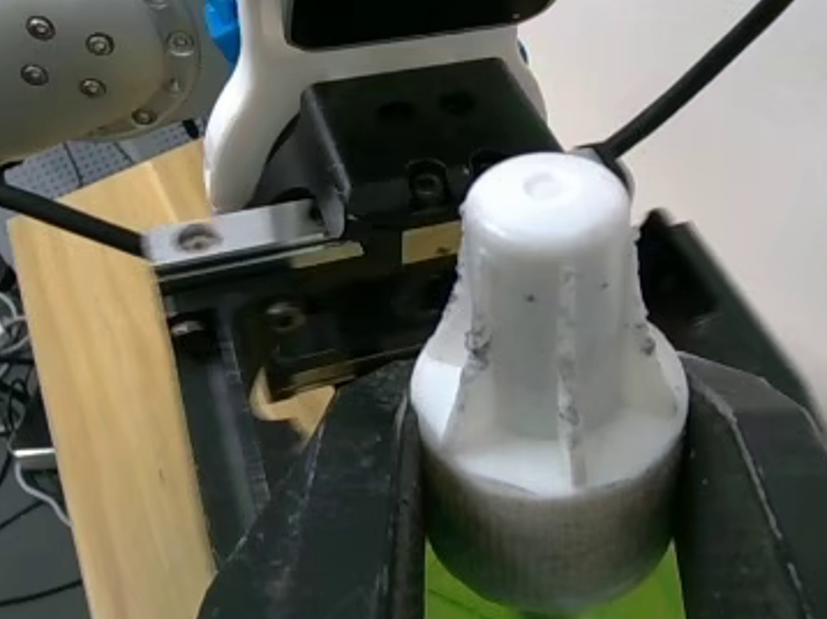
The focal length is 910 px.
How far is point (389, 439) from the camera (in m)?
0.08
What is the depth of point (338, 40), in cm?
13.6
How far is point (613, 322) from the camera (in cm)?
7.7
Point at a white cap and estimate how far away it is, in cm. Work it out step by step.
Pixel: (548, 391)
Endpoints: (412, 383), (684, 383)
Size in the image = 684 - 412 = 272 px
True size ~ 2.5 cm
Depth = focal length * true size / size in the image = 910 * 2.5 / 272 = 8.4 cm
